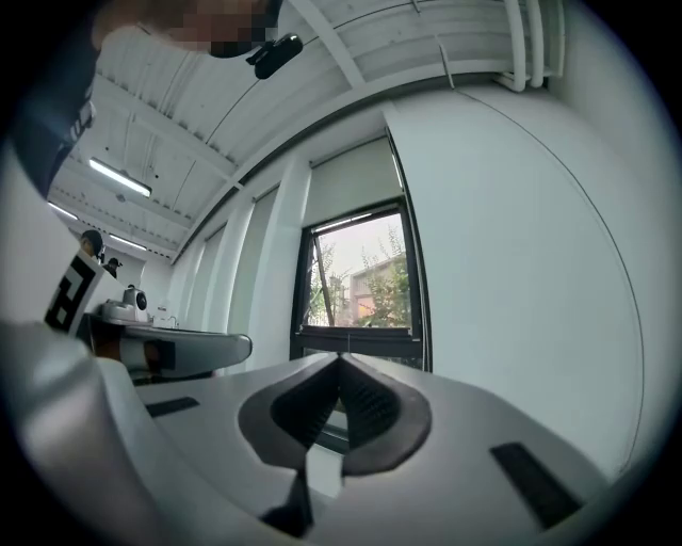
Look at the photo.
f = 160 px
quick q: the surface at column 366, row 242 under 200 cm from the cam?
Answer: yes
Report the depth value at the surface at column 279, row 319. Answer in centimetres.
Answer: 86.4 cm
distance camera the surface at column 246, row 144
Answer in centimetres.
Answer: 129.6 cm
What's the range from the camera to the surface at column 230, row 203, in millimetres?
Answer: 1761 mm
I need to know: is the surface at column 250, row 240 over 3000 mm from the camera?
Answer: no
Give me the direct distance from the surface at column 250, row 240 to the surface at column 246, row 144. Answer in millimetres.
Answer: 1079 mm
